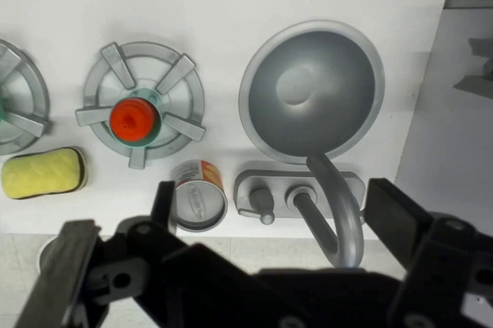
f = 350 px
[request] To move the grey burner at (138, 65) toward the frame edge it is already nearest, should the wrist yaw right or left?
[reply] right
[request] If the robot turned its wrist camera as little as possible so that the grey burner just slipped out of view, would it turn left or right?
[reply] right
